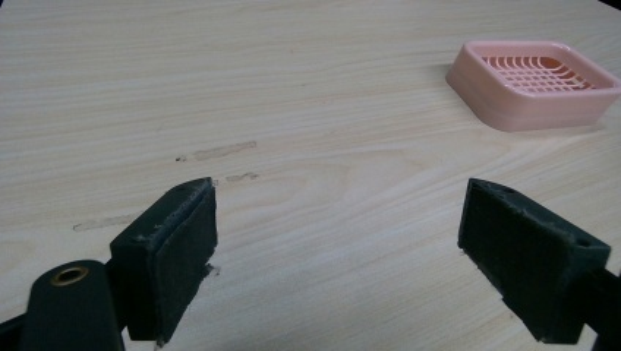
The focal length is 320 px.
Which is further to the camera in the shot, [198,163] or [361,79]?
[361,79]

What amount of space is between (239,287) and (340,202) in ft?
0.239

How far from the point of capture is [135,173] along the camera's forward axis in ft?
0.588

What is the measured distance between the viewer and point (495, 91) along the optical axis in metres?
0.239

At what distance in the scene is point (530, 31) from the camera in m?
0.391

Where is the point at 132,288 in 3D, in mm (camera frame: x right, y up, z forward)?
(-36, -23, 64)

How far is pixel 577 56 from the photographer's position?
0.935 ft

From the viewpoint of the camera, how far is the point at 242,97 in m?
0.235

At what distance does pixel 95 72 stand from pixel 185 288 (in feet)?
0.743

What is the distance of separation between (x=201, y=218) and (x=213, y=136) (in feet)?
0.433

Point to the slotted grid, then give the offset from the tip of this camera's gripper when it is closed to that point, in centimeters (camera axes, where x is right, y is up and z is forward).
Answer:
(536,75), offset (19.6, 9.7, 17.2)

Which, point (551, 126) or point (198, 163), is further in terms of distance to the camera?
point (551, 126)

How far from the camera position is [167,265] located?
67mm

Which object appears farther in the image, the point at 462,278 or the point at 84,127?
the point at 84,127

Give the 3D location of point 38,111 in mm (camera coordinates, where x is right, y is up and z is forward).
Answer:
(-171, 40, 199)

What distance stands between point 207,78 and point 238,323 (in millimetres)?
182

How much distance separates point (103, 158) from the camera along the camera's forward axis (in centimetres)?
18.3

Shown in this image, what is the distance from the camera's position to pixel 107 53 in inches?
9.78
